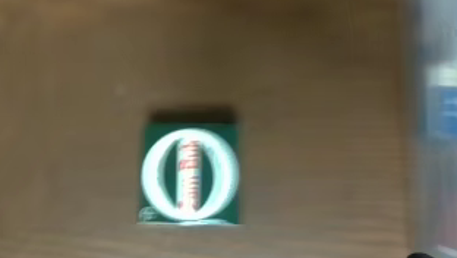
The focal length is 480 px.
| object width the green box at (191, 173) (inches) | 2.4 |
